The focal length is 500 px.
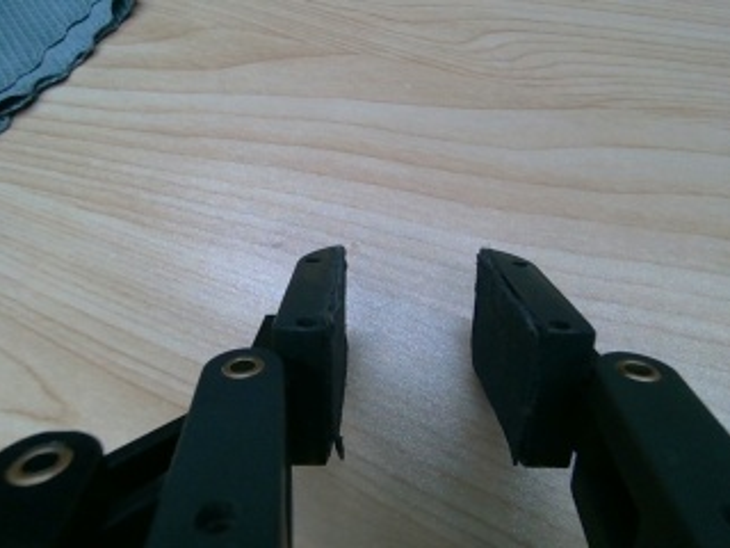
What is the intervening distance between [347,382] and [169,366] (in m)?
0.041

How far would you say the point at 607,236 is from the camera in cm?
12.3

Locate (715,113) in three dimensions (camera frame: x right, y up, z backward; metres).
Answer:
(0.102, 0.047, -0.143)

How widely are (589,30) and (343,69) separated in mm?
84

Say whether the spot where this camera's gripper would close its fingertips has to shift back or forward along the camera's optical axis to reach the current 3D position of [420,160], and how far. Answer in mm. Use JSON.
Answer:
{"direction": "forward", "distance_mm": 27}

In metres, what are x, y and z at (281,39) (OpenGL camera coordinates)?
(-0.029, 0.082, -0.172)

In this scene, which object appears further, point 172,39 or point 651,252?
point 172,39

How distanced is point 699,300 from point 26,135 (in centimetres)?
19.3

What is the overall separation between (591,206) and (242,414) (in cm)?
10.6

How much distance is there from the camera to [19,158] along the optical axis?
150 millimetres

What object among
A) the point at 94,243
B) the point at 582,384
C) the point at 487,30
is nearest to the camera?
the point at 582,384

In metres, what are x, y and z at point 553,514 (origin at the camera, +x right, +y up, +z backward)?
(0.035, -0.045, -0.092)

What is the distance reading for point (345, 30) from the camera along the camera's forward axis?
0.173 metres

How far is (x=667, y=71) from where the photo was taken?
15.3 cm

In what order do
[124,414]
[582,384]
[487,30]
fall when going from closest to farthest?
1. [582,384]
2. [124,414]
3. [487,30]

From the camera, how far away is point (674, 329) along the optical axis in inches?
4.30

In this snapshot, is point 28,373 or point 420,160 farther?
point 420,160

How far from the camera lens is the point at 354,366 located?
109 millimetres

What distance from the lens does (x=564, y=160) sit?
0.136 metres

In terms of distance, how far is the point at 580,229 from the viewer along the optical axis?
0.124 metres

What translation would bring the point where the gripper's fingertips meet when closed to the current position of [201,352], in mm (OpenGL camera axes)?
(-47, -11, -1)

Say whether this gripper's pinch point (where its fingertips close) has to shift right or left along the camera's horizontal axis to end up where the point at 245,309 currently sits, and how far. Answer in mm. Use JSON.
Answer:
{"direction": "left", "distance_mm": 39}

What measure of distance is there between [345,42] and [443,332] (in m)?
0.111

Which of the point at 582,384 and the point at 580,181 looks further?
the point at 580,181

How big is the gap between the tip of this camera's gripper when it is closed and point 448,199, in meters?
0.035

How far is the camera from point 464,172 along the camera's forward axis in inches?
5.37

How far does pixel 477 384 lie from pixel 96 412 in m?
0.082
